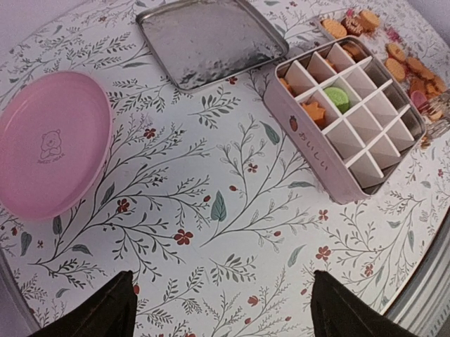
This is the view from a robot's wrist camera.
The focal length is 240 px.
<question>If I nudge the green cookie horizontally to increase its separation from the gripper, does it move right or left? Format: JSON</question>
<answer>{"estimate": "right"}</answer>
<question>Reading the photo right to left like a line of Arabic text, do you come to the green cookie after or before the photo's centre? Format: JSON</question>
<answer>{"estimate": "before"}</answer>
